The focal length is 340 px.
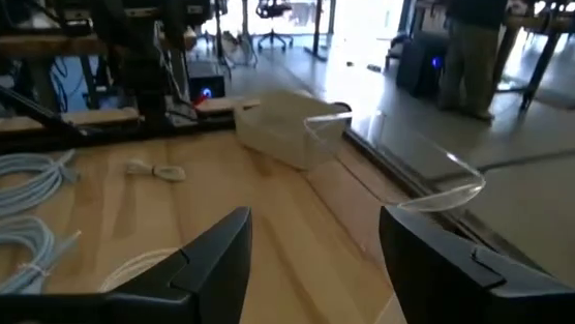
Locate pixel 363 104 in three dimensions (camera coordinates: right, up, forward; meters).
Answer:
(0.721, 0.549, 3.195)

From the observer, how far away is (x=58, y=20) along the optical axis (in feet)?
5.032

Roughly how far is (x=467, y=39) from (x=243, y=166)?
273.2cm

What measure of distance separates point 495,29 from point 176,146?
2.768 m

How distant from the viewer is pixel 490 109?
3.181 meters

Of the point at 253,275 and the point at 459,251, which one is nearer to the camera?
the point at 459,251

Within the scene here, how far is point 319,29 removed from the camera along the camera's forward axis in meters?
4.637

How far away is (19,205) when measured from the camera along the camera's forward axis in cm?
47.6

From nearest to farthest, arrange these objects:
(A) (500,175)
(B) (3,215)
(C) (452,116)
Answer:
(B) (3,215)
(A) (500,175)
(C) (452,116)

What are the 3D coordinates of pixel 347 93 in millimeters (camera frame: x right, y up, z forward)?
(610, 687, 3399)

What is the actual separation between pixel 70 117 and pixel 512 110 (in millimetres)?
3618

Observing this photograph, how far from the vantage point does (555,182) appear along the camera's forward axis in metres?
2.149

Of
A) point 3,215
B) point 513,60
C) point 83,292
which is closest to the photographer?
point 83,292

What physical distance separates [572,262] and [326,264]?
1795 mm

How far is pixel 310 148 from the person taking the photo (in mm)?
558

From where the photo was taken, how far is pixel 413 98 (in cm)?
334.5

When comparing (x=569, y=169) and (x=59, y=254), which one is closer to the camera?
(x=59, y=254)

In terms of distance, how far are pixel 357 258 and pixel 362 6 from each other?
4802mm

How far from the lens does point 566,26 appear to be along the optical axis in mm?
2951

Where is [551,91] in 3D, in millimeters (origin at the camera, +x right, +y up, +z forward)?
(2917, 776, 3652)

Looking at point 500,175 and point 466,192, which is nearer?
point 466,192

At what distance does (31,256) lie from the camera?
401mm

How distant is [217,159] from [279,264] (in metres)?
0.267
